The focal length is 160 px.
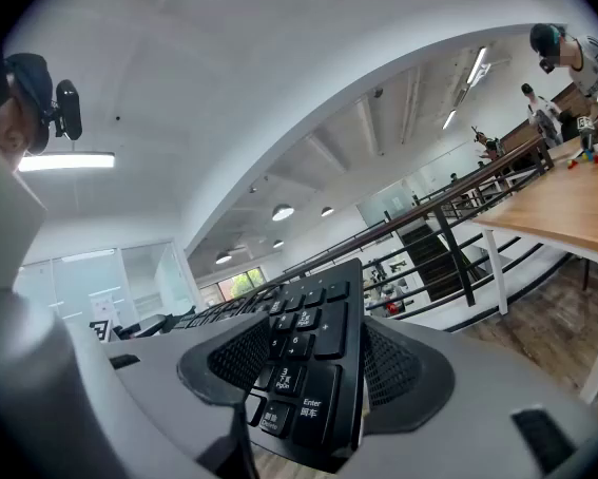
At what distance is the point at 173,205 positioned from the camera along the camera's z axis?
216.8 cm

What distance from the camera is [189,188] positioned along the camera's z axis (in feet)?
5.950

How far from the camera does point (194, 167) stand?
1.700 metres

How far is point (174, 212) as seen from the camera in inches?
84.75

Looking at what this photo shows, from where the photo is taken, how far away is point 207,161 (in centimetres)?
154.6

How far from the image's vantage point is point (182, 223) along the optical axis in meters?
1.951
